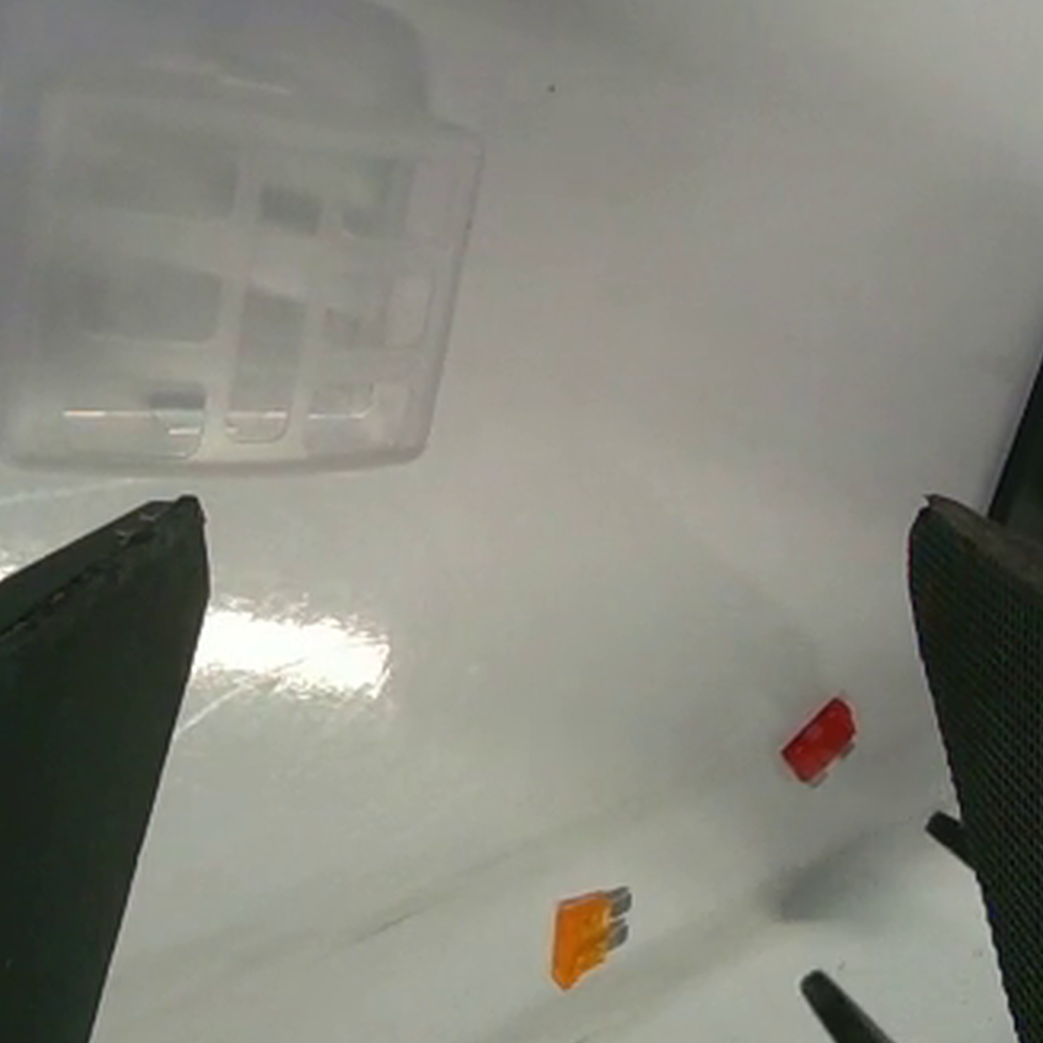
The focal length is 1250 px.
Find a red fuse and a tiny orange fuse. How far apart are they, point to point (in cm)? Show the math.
Red fuse: pixel (827, 738), depth: about 29.0 cm
Tiny orange fuse: pixel (594, 917), depth: about 27.0 cm
Offset in the image plane: about 6.4 cm
Depth offset = 29.0 - 27.0 = 2.0 cm
Straight-line distance = sqrt(offset in the image plane^2 + depth offset^2) = sqrt(6.4^2 + 2.0^2) = 6.7 cm
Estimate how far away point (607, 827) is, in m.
0.262
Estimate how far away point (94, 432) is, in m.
0.172
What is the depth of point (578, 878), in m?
0.263
